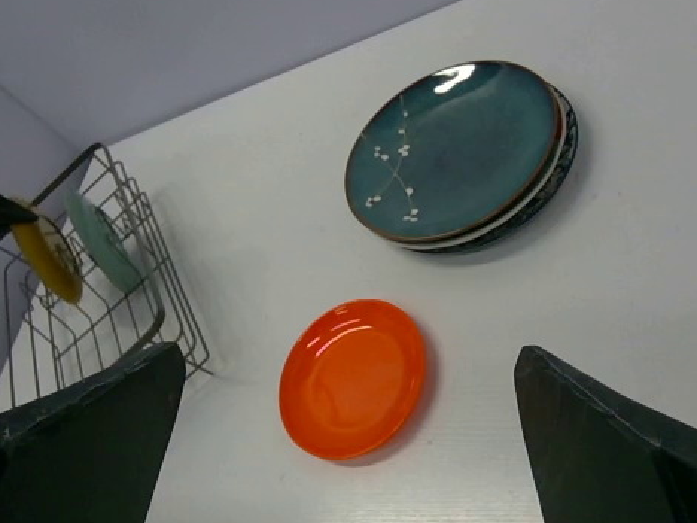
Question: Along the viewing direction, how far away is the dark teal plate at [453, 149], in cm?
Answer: The camera is 58.3 cm from the dark teal plate at [453, 149].

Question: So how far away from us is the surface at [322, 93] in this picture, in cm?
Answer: Its depth is about 80.5 cm.

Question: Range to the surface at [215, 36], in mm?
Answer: It's roughly 869 mm from the lens.

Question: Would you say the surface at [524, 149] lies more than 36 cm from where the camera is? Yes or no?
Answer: Yes

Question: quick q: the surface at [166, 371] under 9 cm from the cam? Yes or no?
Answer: No

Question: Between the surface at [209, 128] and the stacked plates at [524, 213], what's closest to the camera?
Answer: Should be the stacked plates at [524, 213].

